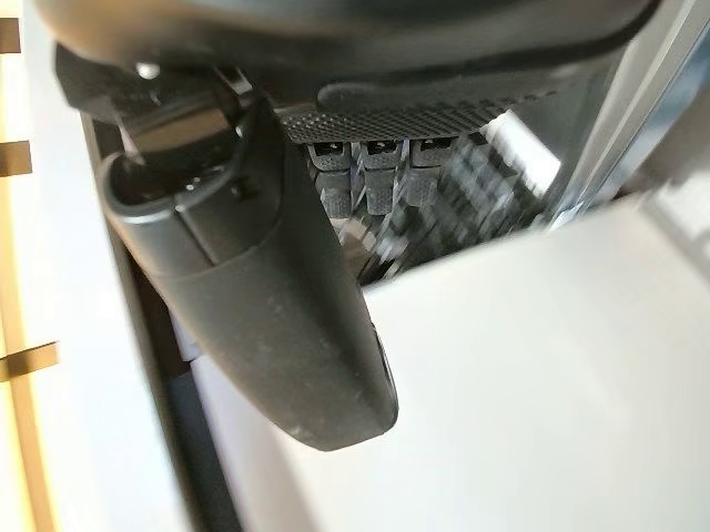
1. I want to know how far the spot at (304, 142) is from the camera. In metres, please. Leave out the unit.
0.093
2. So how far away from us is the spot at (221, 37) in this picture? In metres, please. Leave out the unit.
0.043
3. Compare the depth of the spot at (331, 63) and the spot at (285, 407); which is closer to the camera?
spot at (331, 63)
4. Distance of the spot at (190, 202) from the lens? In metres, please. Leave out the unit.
0.050
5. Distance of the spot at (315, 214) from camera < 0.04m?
No.
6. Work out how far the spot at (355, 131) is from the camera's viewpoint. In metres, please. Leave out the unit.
0.078
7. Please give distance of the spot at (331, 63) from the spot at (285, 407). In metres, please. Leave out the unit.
0.071
